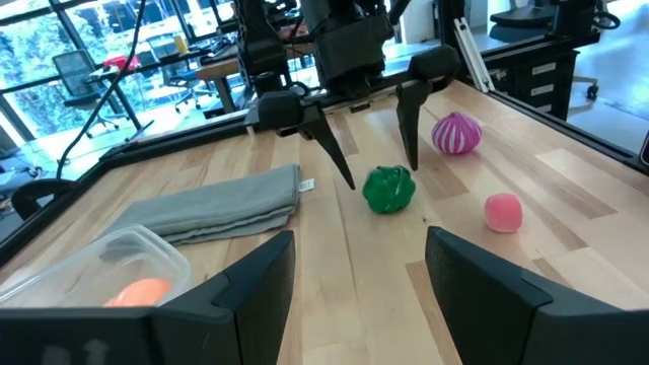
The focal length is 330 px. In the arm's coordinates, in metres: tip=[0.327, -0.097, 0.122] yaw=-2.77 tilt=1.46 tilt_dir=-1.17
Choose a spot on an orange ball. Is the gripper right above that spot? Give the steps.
Orange ball: at (145, 292)
Where the gripper would land: below the picture
Gap right in the picture: about -0.140 m
Gap up in the picture: about 0.063 m
Picture right, in the arm's axes = (cos(yaw), sin(yaw)) = (cos(-2.77), sin(-2.77)) = (-0.932, -0.363)
Picture up, in the arm's axes = (-sin(yaw), cos(yaw)) = (0.363, -0.932)
Move = gap right * picture right + gap up * picture up = -0.140 * (-0.932, -0.363) + 0.063 * (0.363, -0.932) = (0.153, -0.008) m
New position = tip + move = (0.327, -0.097) + (0.153, -0.008) = (0.480, -0.105) m
Distance to move = sqrt(0.153^2 + (-0.008)^2) = 0.153 m
Lined up (within 0.02 m)? 0.153 >= 0.02, so no
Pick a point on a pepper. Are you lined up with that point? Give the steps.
Pepper: at (388, 188)
Where the gripper would land: below the picture
Gap right in the picture: about 0.031 m
Gap up in the picture: about 0.193 m
Picture right, in the arm's axes = (cos(yaw), sin(yaw)) = (cos(-2.77), sin(-2.77)) = (-0.932, -0.363)
Picture up, in the arm's axes = (-sin(yaw), cos(yaw)) = (0.363, -0.932)
Move = gap right * picture right + gap up * picture up = 0.031 * (-0.932, -0.363) + 0.193 * (0.363, -0.932) = (0.041, -0.191) m
New position = tip + move = (0.327, -0.097) + (0.041, -0.191) = (0.368, -0.288) m
Distance to move = sqrt(0.041^2 + (-0.191)^2) = 0.195 m
Lined up (within 0.02 m)? 0.195 >= 0.02, so no
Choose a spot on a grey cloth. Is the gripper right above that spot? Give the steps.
Grey cloth: at (239, 207)
Where the gripper would land: below the picture
Gap right in the picture: about -0.142 m
Gap up in the picture: about 0.251 m
Picture right, in the arm's axes = (cos(yaw), sin(yaw)) = (cos(-2.77), sin(-2.77)) = (-0.932, -0.363)
Picture up, in the arm's axes = (-sin(yaw), cos(yaw)) = (0.363, -0.932)
Move = gap right * picture right + gap up * picture up = -0.142 * (-0.932, -0.363) + 0.251 * (0.363, -0.932) = (0.223, -0.182) m
New position = tip + move = (0.327, -0.097) + (0.223, -0.182) = (0.550, -0.279) m
Distance to move = sqrt(0.223^2 + (-0.182)^2) = 0.288 m
Lined up (within 0.02 m)? 0.288 >= 0.02, so no
